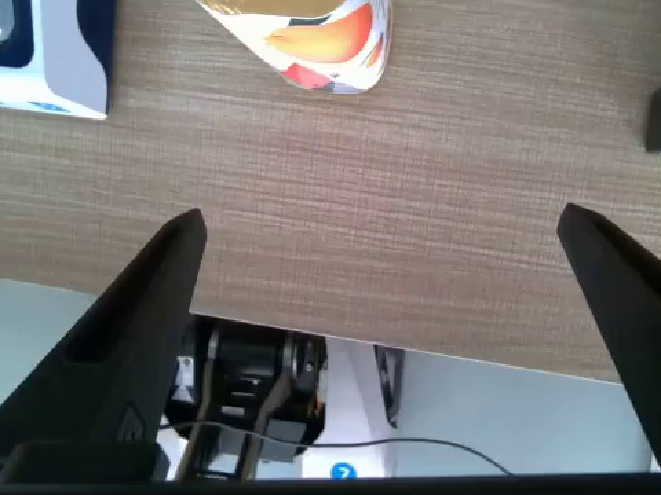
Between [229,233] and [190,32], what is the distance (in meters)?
0.120

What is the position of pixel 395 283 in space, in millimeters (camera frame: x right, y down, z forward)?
(37, 21, 252)

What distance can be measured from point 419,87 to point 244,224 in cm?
12.6

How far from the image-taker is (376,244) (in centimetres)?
25.2

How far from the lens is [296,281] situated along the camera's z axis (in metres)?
0.262

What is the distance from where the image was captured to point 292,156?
0.256m

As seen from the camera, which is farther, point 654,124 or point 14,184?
point 14,184

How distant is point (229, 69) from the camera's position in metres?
0.258

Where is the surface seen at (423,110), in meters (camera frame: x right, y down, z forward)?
(0.050, -0.075, 0.241)

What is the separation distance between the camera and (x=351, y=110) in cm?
24.8

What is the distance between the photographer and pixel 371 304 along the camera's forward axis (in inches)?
10.05

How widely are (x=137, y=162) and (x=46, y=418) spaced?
23.2cm

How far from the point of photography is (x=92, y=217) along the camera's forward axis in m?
0.282

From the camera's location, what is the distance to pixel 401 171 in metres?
0.246

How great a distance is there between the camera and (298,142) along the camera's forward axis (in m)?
0.255

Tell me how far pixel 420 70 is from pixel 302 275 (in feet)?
0.433

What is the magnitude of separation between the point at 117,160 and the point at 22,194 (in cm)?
7.1

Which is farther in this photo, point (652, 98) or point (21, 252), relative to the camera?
point (21, 252)

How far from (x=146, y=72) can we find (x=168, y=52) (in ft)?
0.059

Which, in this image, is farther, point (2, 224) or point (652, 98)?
point (2, 224)

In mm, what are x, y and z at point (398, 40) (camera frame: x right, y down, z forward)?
(37, -113, 240)
